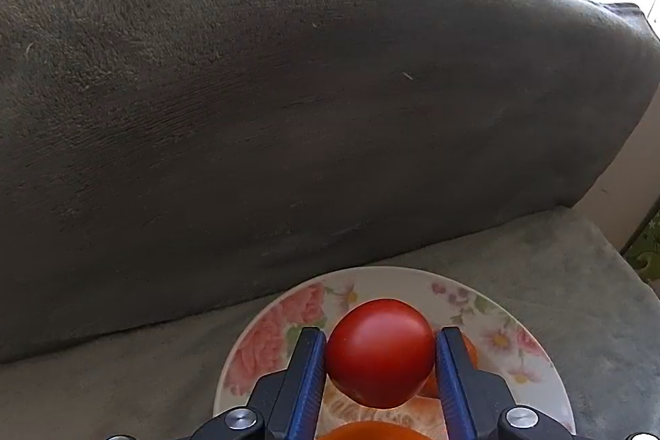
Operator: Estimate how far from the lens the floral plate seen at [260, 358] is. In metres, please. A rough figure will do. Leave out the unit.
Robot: 0.19
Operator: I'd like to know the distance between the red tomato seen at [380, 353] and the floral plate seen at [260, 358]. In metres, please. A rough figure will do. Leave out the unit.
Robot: 0.10
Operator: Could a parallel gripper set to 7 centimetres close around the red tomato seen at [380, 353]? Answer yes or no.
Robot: yes
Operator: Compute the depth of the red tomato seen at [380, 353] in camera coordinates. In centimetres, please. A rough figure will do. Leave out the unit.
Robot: 11
